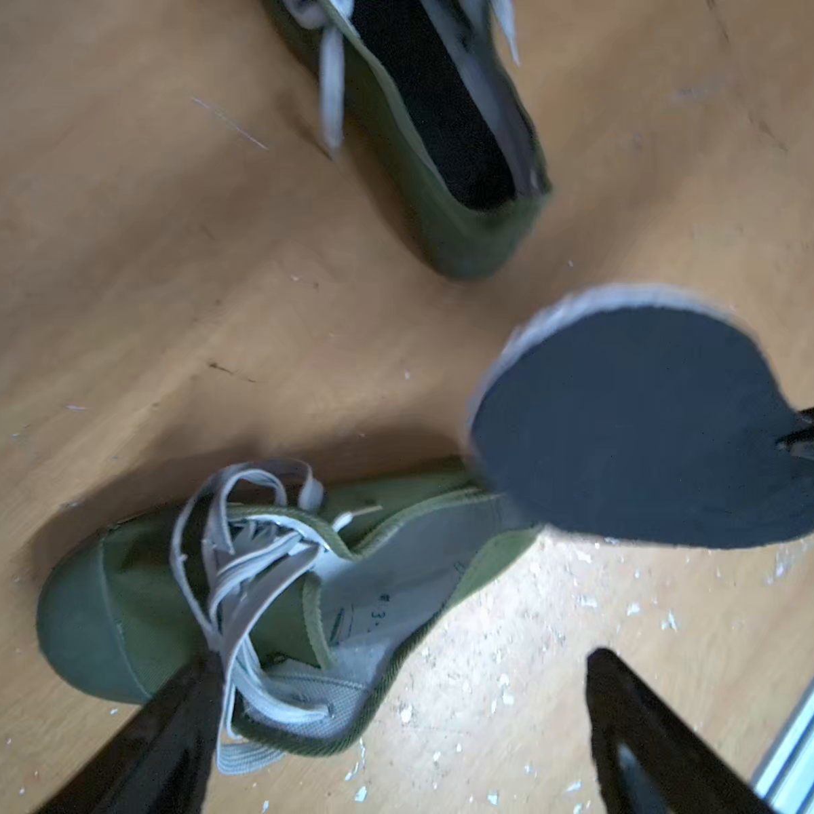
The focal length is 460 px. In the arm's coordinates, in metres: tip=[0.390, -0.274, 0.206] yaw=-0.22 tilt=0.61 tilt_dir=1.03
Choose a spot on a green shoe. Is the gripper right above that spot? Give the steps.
Green shoe: at (317, 583)
Spot straight below the gripper: (336, 558)
Gap right in the picture ≈ -0.008 m
Gap up in the picture ≈ -0.008 m
Picture right, in the arm's axes = (cos(yaw), sin(yaw)) = (cos(-0.22), sin(-0.22)) = (0.976, -0.218)
Picture up, in the arm's axes = (-sin(yaw), cos(yaw)) = (0.218, 0.976)
Move = gap right × picture right + gap up × picture up = -0.008 × (0.976, -0.218) + (-0.008) × (0.218, 0.976) = (-0.010, -0.006) m
Goal = tip + move = (0.390, -0.274) + (-0.010, -0.006) = (0.380, -0.280) m
Distance to move = √((-0.010)² + (-0.006)²) = 0.012 m
Lined up (within 0.02 m)? 0.012 < 0.02, so yes
